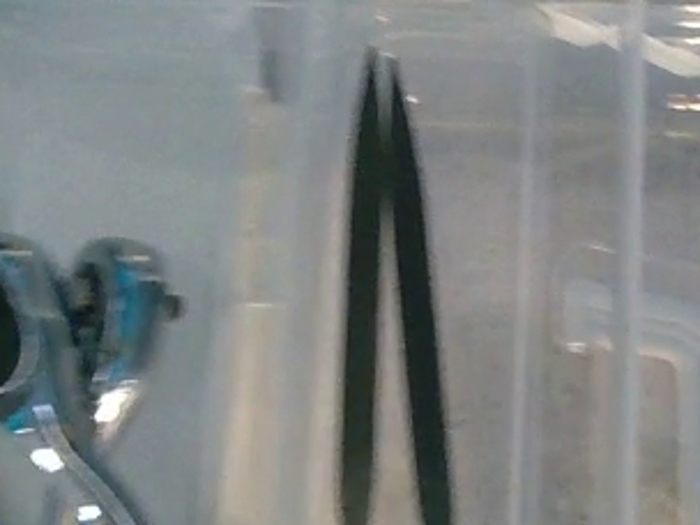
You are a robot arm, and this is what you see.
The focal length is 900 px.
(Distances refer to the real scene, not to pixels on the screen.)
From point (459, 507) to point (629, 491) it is 5.1 cm.
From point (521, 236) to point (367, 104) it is 11.6 cm.
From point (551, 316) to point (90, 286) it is 14.0 cm.
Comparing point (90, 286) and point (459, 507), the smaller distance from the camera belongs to point (90, 286).
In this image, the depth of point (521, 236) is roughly 27.9 cm.
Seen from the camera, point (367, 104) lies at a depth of 17.7 cm.
